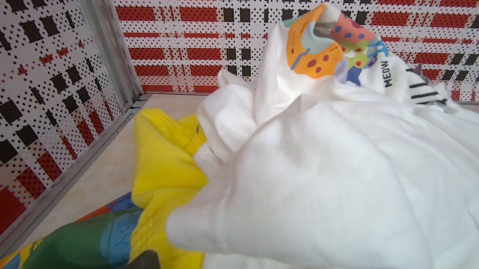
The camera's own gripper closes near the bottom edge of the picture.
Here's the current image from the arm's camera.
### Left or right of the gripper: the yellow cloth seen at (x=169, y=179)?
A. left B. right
A. left

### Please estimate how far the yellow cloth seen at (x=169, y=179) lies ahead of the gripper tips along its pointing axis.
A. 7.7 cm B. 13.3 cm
A. 7.7 cm

